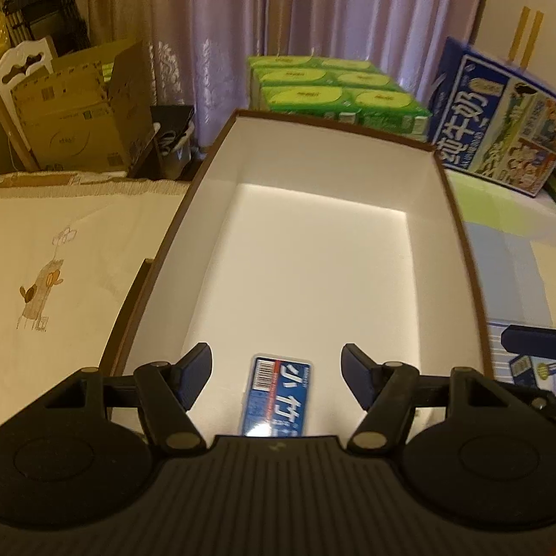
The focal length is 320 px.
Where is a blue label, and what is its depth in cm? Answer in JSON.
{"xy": [276, 395], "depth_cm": 24.6}
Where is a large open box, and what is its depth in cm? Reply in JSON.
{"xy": [450, 206], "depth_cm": 28.0}
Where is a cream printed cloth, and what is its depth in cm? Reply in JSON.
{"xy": [28, 265], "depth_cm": 65.7}
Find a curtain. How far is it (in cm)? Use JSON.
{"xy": [327, 30], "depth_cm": 106.3}
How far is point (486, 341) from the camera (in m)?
0.194
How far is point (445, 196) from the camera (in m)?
0.291
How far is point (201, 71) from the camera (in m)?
1.290
